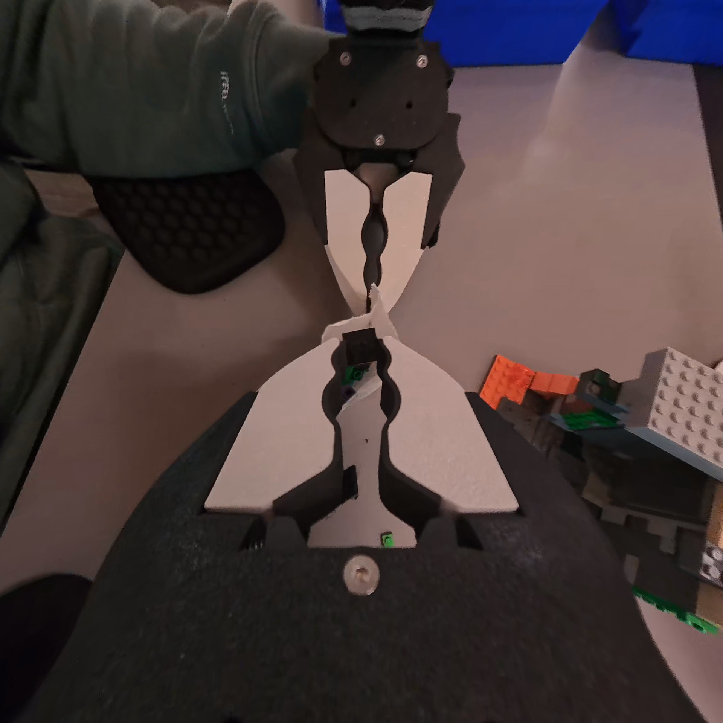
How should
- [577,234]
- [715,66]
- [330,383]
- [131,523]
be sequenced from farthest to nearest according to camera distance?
[715,66] → [577,234] → [330,383] → [131,523]

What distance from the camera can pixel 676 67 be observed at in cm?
36.8

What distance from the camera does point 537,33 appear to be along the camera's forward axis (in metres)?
0.322

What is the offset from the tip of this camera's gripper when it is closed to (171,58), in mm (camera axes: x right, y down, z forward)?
(-132, -201, 66)

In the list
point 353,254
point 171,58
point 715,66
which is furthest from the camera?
point 715,66

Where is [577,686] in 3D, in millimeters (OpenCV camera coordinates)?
(28, 42, 39)

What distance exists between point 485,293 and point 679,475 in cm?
17.8

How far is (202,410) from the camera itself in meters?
0.232

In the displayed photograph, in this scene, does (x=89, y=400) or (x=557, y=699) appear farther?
(x=89, y=400)

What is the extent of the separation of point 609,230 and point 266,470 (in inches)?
15.11

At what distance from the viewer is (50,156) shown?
0.247 metres

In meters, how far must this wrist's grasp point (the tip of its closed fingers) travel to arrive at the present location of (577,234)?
0.284

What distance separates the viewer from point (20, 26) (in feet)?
0.648

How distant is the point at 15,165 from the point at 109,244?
8.3 centimetres

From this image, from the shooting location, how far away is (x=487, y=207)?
0.980ft

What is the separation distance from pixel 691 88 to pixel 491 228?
0.338 meters

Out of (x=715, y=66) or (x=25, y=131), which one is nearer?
(x=25, y=131)

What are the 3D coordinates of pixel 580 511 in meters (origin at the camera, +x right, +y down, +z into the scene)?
(0.045, 0.031, 0.063)

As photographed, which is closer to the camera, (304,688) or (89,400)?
(304,688)

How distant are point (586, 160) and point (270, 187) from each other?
1.085 ft

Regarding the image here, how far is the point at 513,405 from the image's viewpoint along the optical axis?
24.0 centimetres

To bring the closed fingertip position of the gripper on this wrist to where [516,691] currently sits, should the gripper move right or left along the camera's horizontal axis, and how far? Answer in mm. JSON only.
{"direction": "right", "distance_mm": 20}

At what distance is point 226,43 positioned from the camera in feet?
0.661

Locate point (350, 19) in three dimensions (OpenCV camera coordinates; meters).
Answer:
(-0.005, -0.158, 0.140)

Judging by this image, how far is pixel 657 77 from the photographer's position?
14.24 inches

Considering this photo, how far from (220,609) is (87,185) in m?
0.384

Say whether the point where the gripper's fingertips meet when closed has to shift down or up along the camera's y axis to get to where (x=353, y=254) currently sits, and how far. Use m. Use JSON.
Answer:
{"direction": "up", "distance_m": 0.056}
